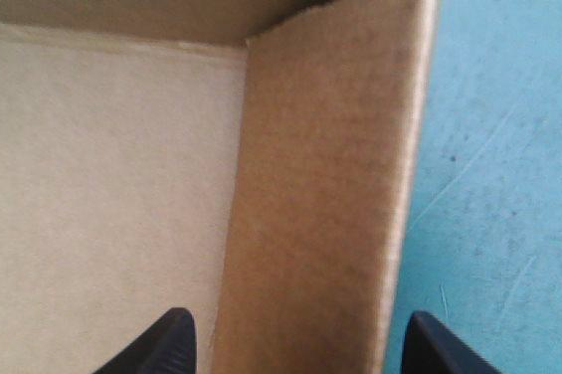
Along the gripper's pointing direction, would the box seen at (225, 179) lie beyond a 0.19 m advance? Answer yes or no. -> no
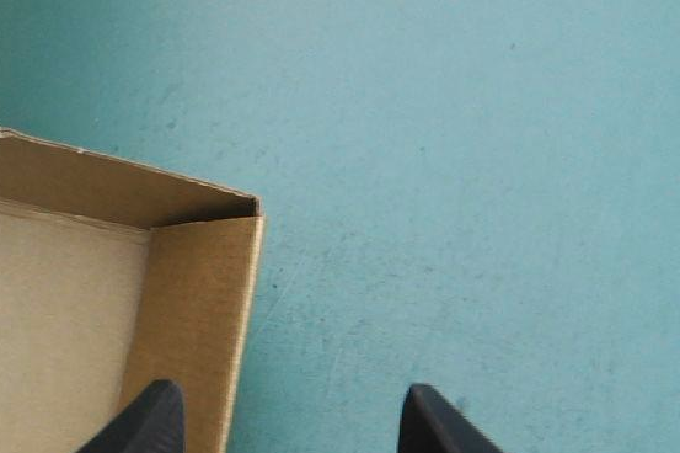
Along the gripper's pointing direction, would the box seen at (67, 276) lie beyond a 0.3 m advance? Answer yes or no. -> no
